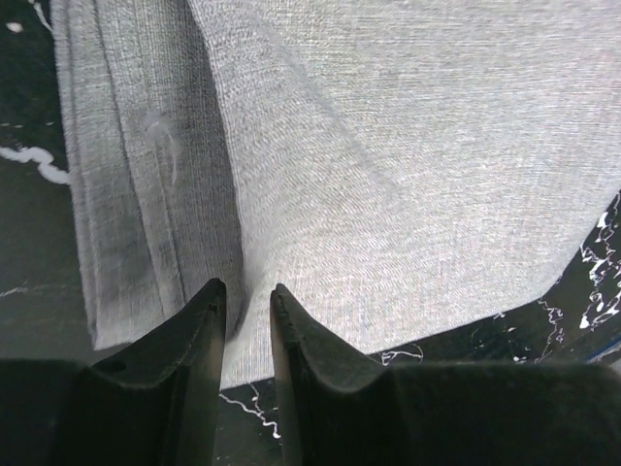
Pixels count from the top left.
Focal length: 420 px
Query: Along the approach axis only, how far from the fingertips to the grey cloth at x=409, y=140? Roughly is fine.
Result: 6 cm.
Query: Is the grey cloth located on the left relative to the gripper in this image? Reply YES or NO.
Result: NO.
